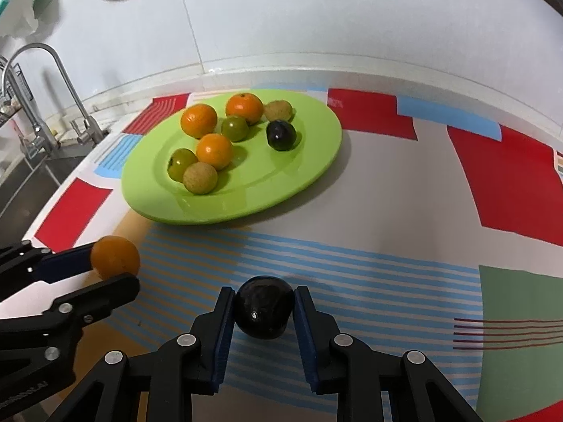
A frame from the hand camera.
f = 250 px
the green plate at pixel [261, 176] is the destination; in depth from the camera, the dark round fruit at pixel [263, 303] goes farther
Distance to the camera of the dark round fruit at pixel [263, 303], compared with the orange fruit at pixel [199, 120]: closer.
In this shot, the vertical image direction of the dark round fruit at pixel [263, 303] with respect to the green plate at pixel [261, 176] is down.
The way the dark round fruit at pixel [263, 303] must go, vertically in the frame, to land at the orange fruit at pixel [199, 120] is up.
